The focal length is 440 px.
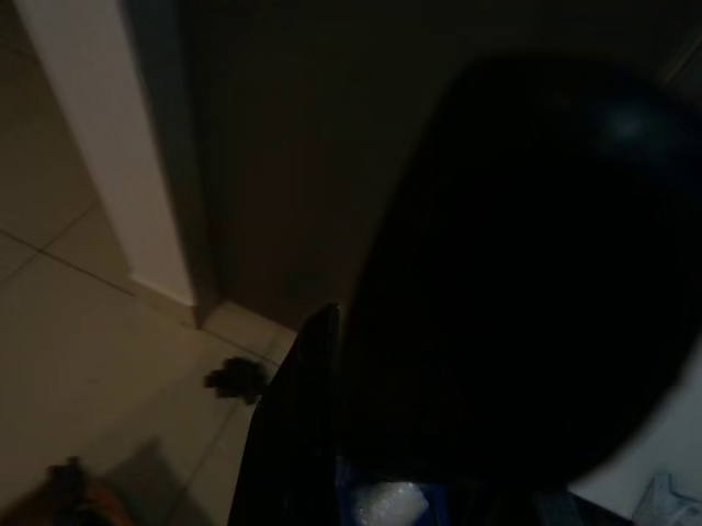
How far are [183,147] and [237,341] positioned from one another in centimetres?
42.3

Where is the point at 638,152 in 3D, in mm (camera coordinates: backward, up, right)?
(-62, 16, 41)

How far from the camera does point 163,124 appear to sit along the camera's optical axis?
1.702ft

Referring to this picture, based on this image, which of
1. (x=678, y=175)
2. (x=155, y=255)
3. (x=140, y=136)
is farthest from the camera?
(x=155, y=255)

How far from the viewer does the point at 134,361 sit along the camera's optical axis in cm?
82.4

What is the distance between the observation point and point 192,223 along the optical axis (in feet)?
2.239

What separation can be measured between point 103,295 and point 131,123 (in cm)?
49.4

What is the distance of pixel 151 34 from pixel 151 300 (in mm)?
549

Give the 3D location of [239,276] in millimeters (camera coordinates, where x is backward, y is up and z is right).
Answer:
(-807, -21, -205)

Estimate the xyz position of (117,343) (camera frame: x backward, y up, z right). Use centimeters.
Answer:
(-83.4, -15.0, -44.6)

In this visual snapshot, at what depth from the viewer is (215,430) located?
0.785 metres

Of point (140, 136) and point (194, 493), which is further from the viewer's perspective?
point (194, 493)

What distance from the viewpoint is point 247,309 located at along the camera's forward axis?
0.887 metres

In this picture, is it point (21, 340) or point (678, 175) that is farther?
point (21, 340)

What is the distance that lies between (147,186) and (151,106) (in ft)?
0.448

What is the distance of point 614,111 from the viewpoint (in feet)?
0.215

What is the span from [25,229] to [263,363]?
59.6 cm

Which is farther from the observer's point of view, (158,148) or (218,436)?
(218,436)

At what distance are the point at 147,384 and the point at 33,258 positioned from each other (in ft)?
1.230

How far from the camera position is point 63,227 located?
3.109 feet

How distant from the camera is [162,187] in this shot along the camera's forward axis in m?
0.582

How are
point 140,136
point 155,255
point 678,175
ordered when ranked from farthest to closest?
point 155,255 > point 140,136 > point 678,175

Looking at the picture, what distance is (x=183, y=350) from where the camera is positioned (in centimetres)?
84.4
